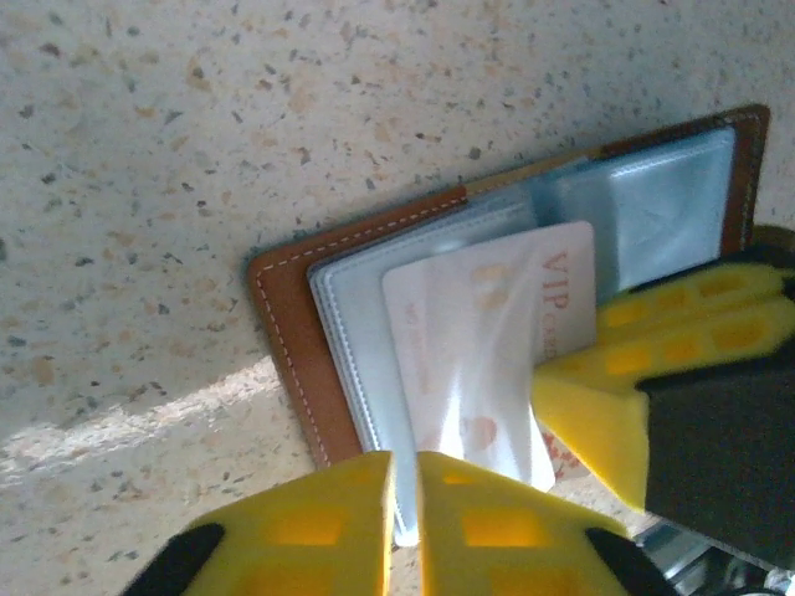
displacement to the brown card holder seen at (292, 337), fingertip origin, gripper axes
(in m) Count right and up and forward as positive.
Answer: [-0.026, 0.013, 0.028]
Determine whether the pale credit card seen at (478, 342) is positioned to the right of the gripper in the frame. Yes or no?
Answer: Yes
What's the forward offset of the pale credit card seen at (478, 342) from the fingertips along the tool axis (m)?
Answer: 0.040
